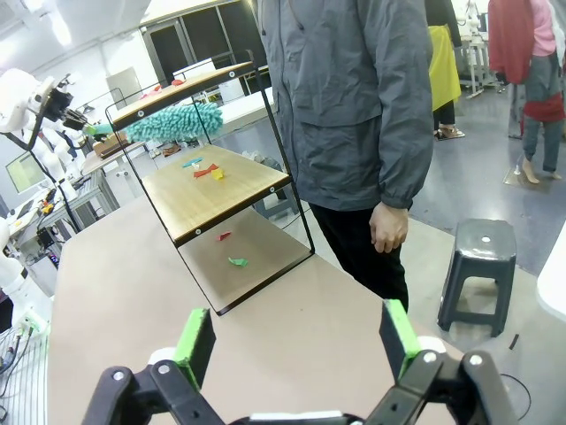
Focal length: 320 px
<question>What is the depth value of the point at column 320, row 244?
[a] 207.4 centimetres
[b] 377.5 centimetres</question>
<answer>[a]</answer>
<question>does the point at column 303, row 204 exceed 100 centimetres in distance from the camera
[a] Yes
[b] No</question>
<answer>[a]</answer>
<question>How far into the scene is the point at column 455, row 335, counting from the camera?
[a] 111.9 centimetres
[b] 10.6 centimetres
[c] 51.0 centimetres
[d] 23.3 centimetres</question>
<answer>[a]</answer>
<question>Give me the range from the camera to the point at column 68, row 384.
[a] 28.2 centimetres
[b] 44.1 centimetres
[c] 68.9 centimetres</question>
<answer>[b]</answer>
<question>quick q: the point at column 172, row 102 under 60 centimetres from the cam?
[a] No
[b] Yes</question>
<answer>[b]</answer>
<question>Would you say the point at column 197, row 293 sits under 100 centimetres away from the camera?
[a] Yes
[b] No</question>
<answer>[a]</answer>
<question>distance camera the point at column 52, row 386
[a] 24.5 centimetres
[b] 44.0 centimetres</question>
<answer>[b]</answer>
<question>Estimate the distance that separates the point at column 68, row 384 and the point at column 172, row 102.
[a] 53.2 centimetres
[b] 18.8 centimetres
[c] 31.6 centimetres</question>
<answer>[a]</answer>
